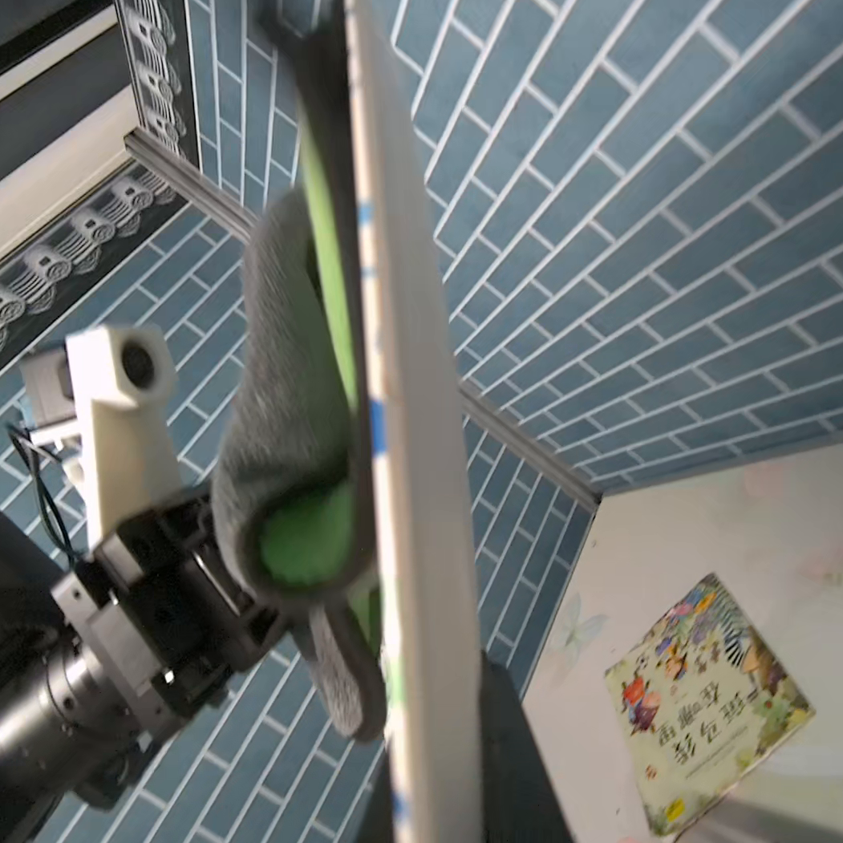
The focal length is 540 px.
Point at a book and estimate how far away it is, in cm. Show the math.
Position in the image: (711, 704)
Opposite edges: (632, 760), (764, 642)
Size in pixels = sqrt((764 - 632)**2 + (760 - 642)**2) = 177 px
Physical size ~ 17.1 cm
Distance from the camera = focal length * physical size / size in pixels = 540 * 17.1 / 177 = 52.2 cm
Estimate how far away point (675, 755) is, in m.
0.503
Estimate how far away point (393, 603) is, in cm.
6.0
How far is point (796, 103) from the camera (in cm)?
38.6
